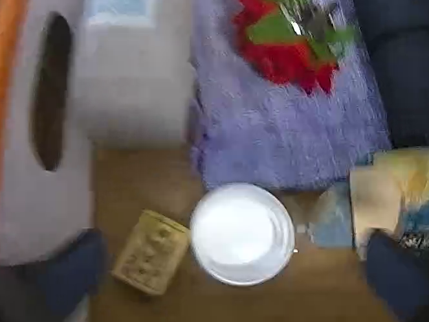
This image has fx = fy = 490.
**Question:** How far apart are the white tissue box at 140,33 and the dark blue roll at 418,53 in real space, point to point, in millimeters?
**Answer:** roughly 127 millimeters

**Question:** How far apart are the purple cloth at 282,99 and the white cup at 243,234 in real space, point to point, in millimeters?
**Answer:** roughly 67 millimeters

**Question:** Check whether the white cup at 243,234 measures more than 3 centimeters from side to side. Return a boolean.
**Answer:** True

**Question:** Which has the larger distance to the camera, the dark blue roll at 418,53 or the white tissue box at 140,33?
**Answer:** It's the dark blue roll.

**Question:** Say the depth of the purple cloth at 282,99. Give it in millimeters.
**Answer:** Roughly 223 millimeters from the viewpoint.

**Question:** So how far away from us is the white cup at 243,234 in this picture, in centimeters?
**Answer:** It's 19.1 centimeters away.

